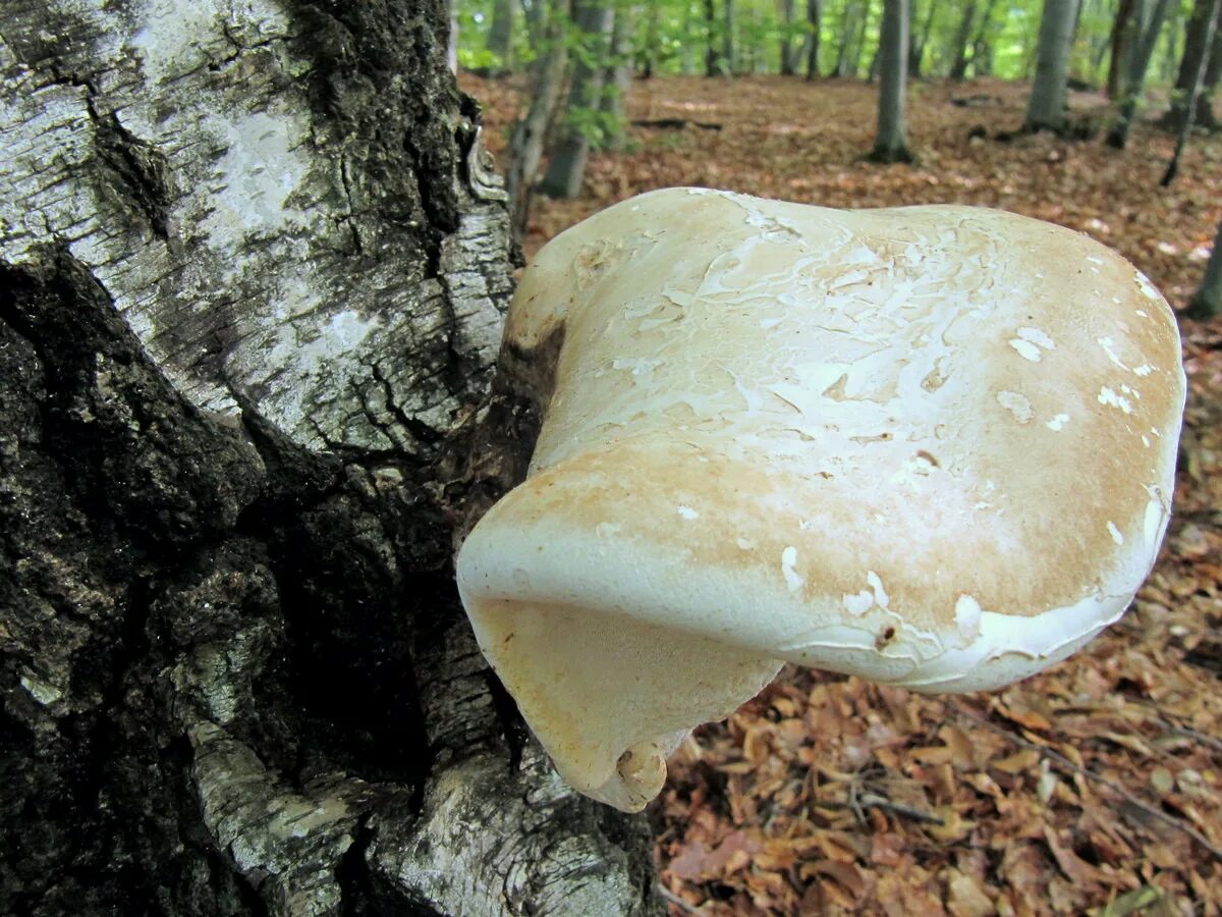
measured depth of the fallen branch at column 879, row 805 (meters) ... 1.18
